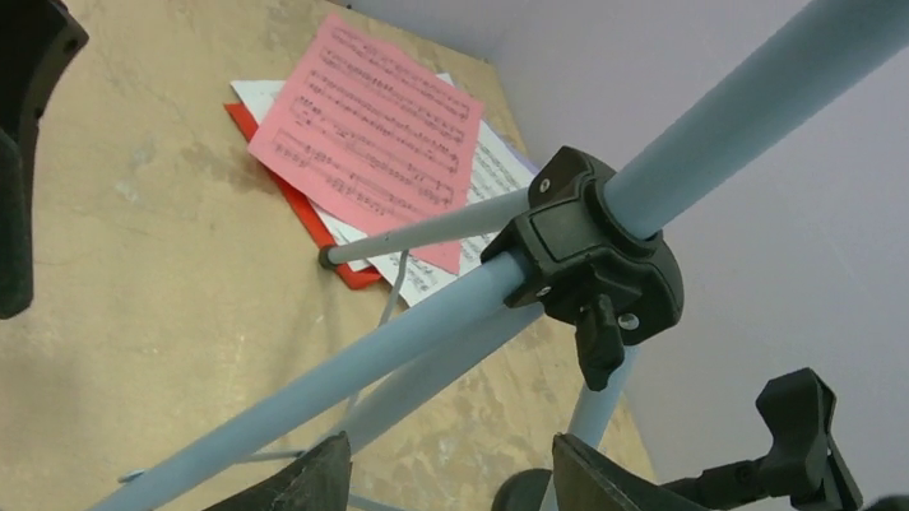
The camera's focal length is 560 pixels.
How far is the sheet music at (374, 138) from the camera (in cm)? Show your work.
Real span: about 20.9 cm
Edge pixels: (285, 82), (466, 196)
Span in pixels = sqrt((466 - 285)^2 + (196 - 82)^2) = 214 px
Depth = focal length * real span / span in pixels = 560 * 20.9 / 214 = 54.7 cm
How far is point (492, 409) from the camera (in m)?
0.47
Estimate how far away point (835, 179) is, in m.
0.44
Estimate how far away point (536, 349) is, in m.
0.54
